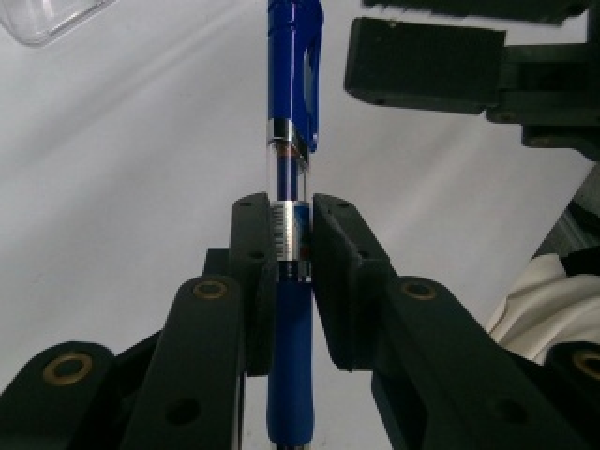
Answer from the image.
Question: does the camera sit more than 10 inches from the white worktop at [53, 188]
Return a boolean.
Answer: false

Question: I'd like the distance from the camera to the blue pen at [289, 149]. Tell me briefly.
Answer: About 3.7 inches.

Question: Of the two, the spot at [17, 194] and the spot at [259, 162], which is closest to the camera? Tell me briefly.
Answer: It's the spot at [17, 194].

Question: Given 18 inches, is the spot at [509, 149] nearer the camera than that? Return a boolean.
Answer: true

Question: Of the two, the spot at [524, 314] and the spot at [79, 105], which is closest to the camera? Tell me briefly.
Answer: Looks like the spot at [79, 105].

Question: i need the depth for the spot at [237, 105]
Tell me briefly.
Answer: Looks like 8.4 inches.

